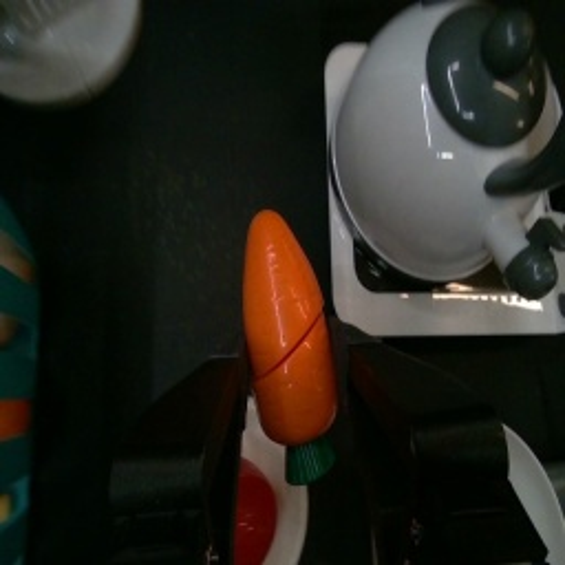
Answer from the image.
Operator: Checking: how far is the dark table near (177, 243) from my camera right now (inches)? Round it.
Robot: 9 inches
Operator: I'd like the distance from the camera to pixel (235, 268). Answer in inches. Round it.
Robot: 9 inches
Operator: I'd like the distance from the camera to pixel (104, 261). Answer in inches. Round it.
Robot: 9 inches
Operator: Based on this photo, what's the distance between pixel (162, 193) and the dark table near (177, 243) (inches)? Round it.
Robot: 1 inch
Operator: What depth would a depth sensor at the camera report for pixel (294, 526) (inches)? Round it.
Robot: 8 inches
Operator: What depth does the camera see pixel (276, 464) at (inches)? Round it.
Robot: 8 inches
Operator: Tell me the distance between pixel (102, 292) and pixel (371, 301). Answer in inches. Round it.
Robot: 7 inches
